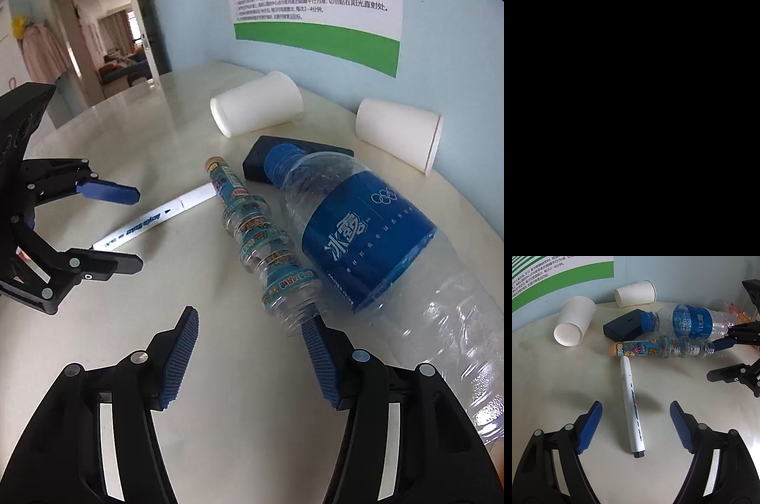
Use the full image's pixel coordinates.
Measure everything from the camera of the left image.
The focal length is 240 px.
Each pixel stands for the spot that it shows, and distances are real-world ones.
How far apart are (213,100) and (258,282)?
0.652 ft

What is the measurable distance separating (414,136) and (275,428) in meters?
0.245

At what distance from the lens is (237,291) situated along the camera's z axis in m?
0.145

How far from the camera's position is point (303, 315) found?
0.315 ft

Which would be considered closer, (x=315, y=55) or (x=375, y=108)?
(x=375, y=108)

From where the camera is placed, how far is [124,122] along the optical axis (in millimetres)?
350

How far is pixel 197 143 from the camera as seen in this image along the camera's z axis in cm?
25.2

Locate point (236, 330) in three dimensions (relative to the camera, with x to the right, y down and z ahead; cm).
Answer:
(-0.9, 4.5, 13.1)

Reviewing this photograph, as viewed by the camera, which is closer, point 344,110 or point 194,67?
point 344,110

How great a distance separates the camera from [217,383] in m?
0.115

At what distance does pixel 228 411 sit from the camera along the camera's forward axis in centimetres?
10.6

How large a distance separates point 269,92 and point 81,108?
8.126 feet

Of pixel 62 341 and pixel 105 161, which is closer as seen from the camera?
pixel 62 341

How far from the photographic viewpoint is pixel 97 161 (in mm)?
278

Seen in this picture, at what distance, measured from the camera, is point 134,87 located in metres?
0.547

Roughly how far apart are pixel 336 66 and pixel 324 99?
6.1 centimetres

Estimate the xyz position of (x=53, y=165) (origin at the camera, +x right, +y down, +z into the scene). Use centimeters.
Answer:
(-17.0, -7.5, 14.2)
